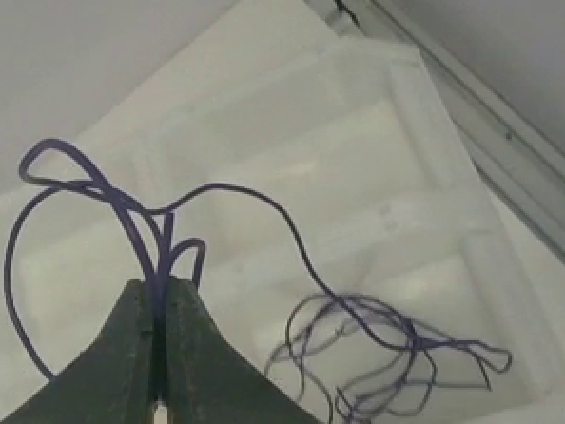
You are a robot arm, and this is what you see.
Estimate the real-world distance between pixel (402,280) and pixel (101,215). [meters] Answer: about 0.231 m
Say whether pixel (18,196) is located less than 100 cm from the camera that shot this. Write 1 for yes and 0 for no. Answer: 1
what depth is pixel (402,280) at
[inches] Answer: about 18.8 in
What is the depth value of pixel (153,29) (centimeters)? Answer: about 56.5 cm
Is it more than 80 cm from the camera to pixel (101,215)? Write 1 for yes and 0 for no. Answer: 0
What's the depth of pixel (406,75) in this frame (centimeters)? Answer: about 50.0 cm
